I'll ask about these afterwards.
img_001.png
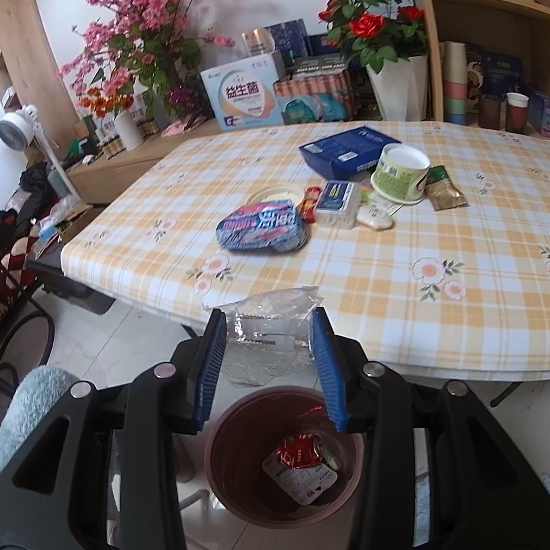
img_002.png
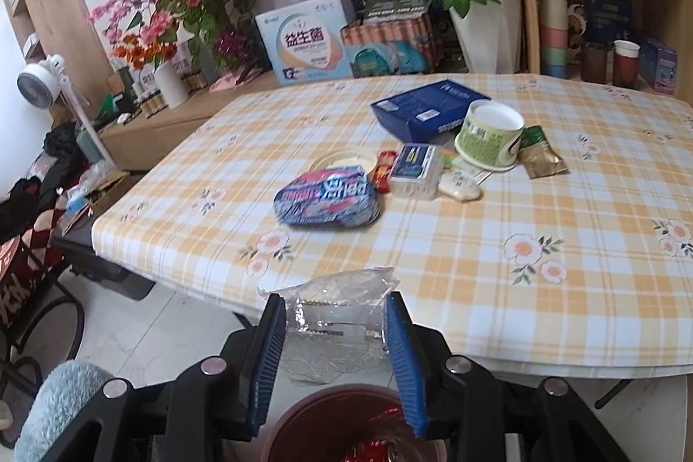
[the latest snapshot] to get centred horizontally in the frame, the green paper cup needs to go left.
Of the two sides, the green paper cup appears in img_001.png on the right.
